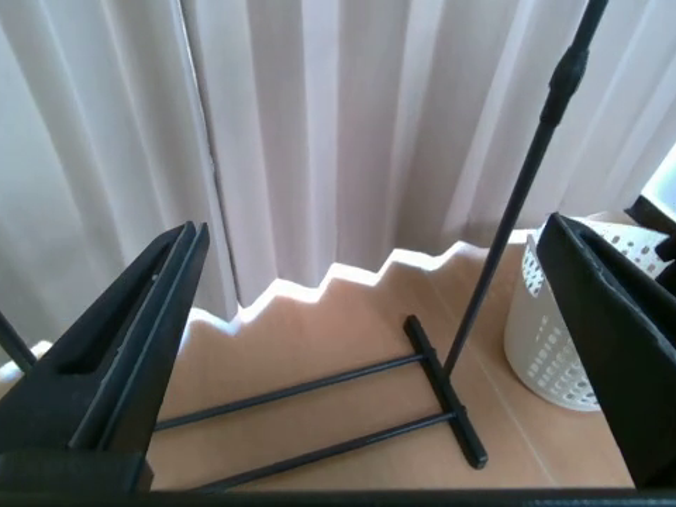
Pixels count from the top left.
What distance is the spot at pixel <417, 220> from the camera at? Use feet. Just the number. 4.3
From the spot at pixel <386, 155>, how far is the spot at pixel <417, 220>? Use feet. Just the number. 1.0
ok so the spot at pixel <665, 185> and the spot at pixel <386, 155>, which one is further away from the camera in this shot spot at pixel <665, 185>
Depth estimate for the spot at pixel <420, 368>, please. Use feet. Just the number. 3.9
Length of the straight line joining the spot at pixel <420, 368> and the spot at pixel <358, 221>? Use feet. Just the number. 1.4
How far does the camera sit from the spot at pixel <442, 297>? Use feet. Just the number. 4.4
